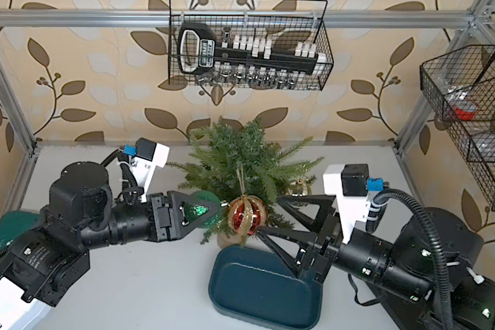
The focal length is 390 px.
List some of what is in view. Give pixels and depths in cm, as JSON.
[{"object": "red item in basket", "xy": [462, 116], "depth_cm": 83.7}, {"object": "black socket set holder", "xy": [250, 59], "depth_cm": 84.9}]
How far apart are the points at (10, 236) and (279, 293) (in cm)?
66.8
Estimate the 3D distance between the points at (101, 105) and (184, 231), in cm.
74.5
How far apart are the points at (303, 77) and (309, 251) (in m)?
0.542
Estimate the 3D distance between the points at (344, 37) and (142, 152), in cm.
71.0
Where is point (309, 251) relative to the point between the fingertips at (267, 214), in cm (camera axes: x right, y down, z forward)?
3.3, 3.7, -8.2
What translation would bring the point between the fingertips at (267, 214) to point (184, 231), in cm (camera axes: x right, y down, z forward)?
-11.5, 2.1, -2.0
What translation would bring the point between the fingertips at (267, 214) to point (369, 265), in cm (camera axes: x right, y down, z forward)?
10.8, 5.6, -7.5
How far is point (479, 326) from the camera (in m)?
0.409
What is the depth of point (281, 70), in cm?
87.4
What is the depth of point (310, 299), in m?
0.910
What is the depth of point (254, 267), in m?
0.961
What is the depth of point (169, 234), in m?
0.526
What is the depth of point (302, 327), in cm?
80.9
